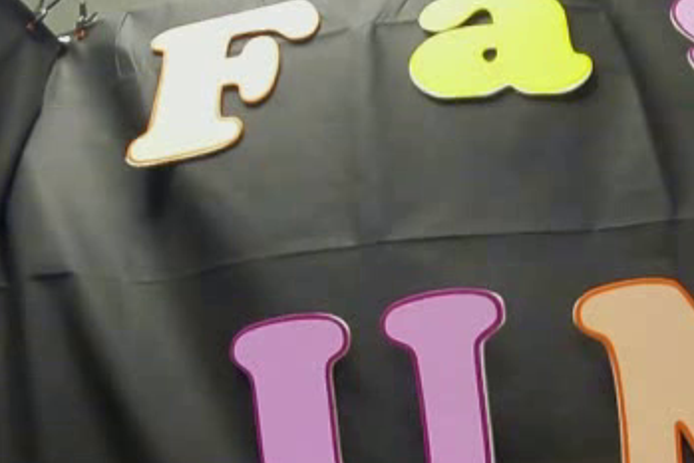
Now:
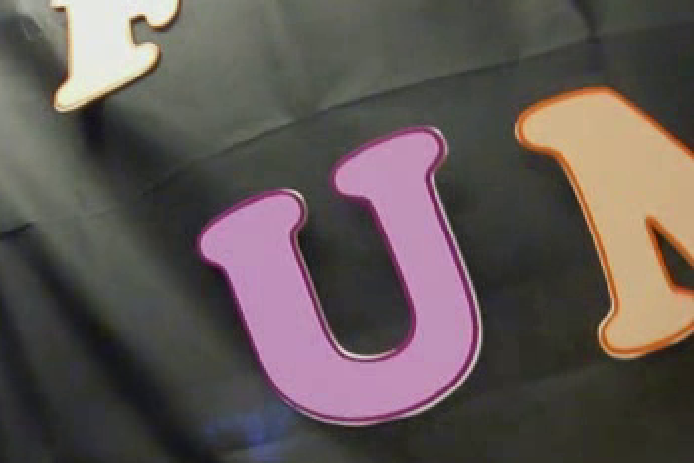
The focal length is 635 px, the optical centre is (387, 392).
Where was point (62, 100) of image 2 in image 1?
[135, 153]
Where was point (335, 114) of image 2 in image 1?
[400, 247]
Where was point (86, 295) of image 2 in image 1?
[110, 364]
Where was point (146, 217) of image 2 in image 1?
[187, 299]
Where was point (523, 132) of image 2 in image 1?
[580, 313]
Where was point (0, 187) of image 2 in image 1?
[52, 226]
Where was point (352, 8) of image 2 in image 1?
[444, 135]
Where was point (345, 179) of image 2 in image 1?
[394, 323]
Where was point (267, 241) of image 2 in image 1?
[302, 362]
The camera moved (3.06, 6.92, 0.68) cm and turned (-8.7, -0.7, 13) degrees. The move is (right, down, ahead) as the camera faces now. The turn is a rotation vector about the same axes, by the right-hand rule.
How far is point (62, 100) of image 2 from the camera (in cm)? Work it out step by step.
In image 1: (135, 153)
Lens distortion: too large to triangulate
Depth: about 74.0 cm
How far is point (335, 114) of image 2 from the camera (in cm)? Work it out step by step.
In image 1: (400, 247)
Lens distortion: too large to triangulate
Depth: about 66.0 cm
